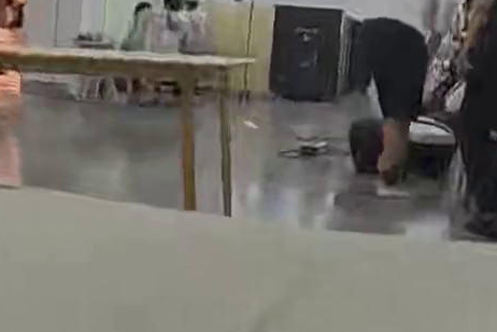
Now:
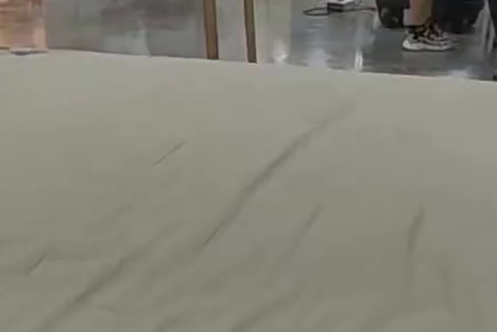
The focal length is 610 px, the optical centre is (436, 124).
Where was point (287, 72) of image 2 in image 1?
[267, 230]
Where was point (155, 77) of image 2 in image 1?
[137, 227]
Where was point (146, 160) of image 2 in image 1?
[132, 318]
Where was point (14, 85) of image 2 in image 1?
out of view
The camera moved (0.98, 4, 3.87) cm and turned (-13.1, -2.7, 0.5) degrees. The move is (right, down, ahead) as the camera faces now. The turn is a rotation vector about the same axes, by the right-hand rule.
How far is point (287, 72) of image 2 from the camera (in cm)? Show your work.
In image 1: (267, 230)
Lens distortion: too large to triangulate
Depth ≈ 112.3 cm
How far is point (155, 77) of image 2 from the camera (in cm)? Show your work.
In image 1: (137, 227)
Lens distortion: too large to triangulate
Depth ≈ 103.9 cm
